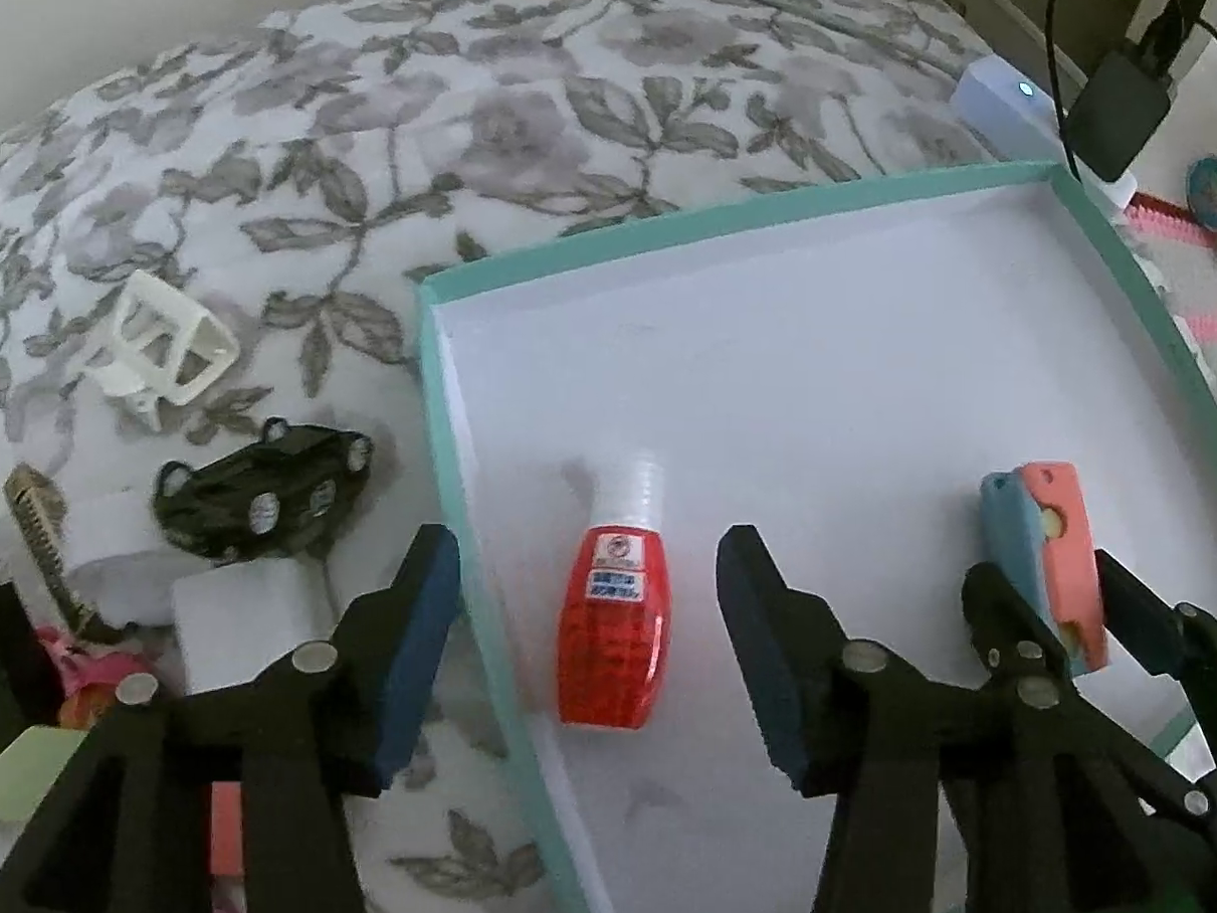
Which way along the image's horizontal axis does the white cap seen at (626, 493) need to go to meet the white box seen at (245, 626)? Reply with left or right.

left

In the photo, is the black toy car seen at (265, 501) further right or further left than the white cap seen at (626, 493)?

left

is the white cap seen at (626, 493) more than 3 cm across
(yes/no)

no

